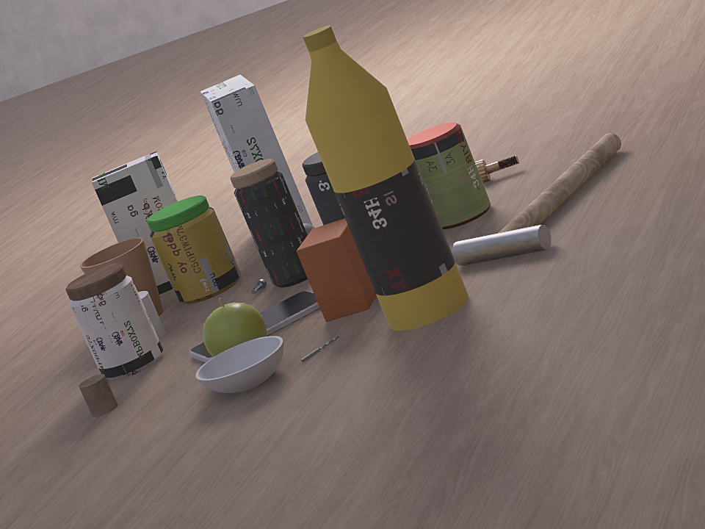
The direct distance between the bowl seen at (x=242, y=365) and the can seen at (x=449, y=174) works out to thirty-eight centimetres.
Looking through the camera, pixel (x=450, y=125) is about two hundred twelve centimetres away.
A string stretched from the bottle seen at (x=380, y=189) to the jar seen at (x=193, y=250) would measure fifty-two centimetres.
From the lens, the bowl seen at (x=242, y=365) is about one hundred eighty-eight centimetres away.
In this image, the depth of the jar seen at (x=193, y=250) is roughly two hundred twenty-three centimetres.
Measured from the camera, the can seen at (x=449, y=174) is two hundred nine centimetres away.
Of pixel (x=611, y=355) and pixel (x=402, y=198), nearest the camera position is pixel (x=611, y=355).
